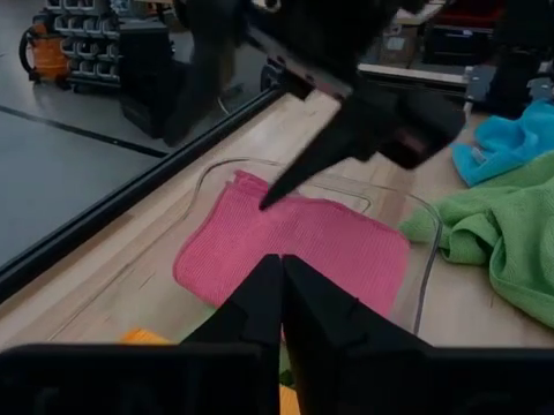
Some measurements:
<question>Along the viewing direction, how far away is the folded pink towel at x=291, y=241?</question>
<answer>Approximately 10.0 inches.</answer>
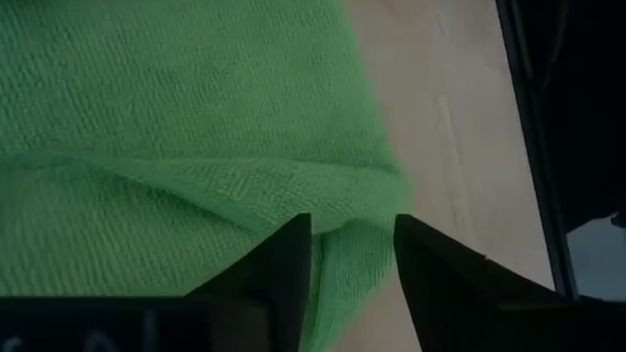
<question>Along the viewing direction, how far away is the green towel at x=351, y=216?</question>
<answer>Approximately 5.8 inches.</answer>
